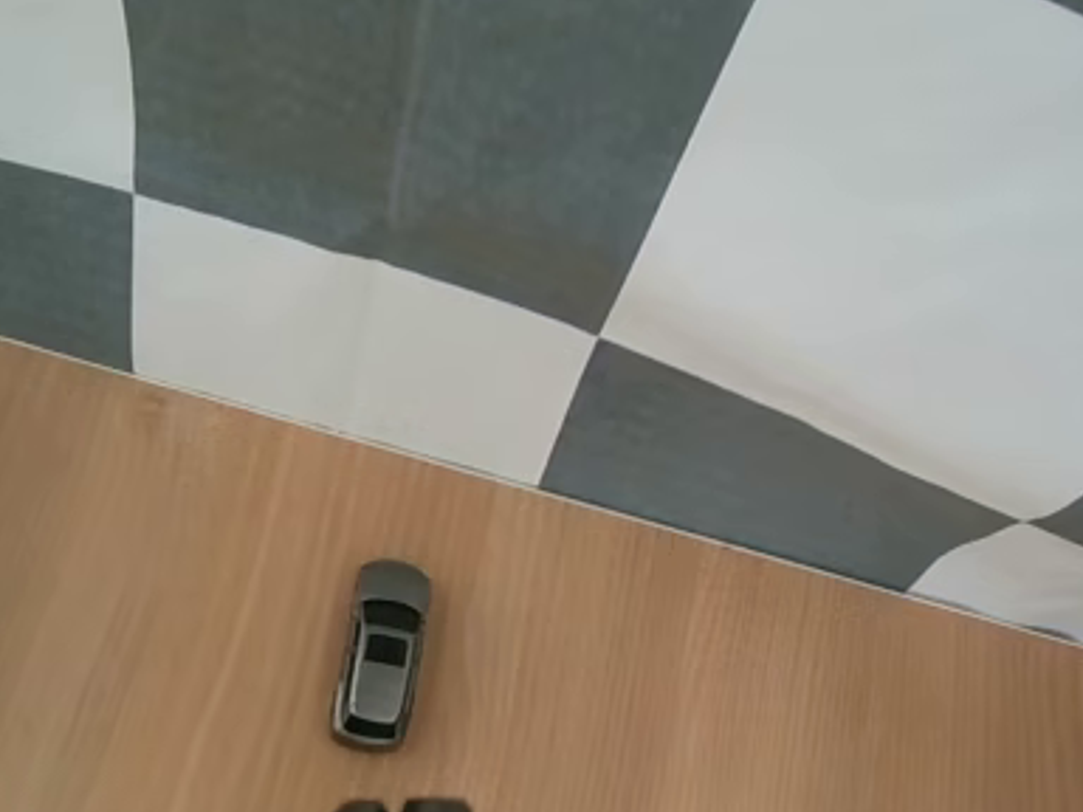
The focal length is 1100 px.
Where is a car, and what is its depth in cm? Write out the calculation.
Position in the image: (370, 709)
Edge pixels: (364, 748), (399, 562)
Size in the image = sqrt((399 - 364)**2 + (748 - 562)**2) = 189 px
Real size ~ 6.6 cm
Depth = focal length * real size / size in the image = 1100 * 6.6 / 189 = 38.4 cm
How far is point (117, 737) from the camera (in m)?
0.360
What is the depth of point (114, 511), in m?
0.386
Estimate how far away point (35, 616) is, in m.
0.368
